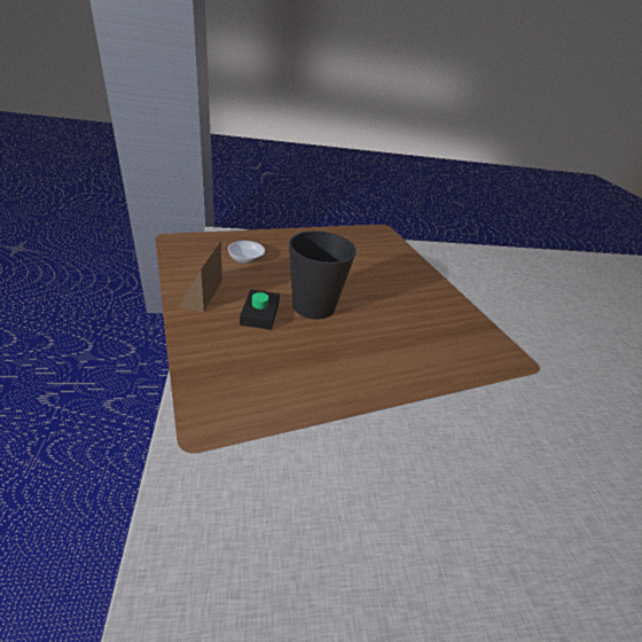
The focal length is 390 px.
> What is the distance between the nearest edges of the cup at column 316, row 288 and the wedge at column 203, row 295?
0.097 metres
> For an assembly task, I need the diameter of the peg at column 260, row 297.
0.020 metres
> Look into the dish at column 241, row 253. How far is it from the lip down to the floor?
0.011 metres
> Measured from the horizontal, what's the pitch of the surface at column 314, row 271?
82°
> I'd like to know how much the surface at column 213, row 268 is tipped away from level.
90°
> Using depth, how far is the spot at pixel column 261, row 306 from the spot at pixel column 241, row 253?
0.162 metres
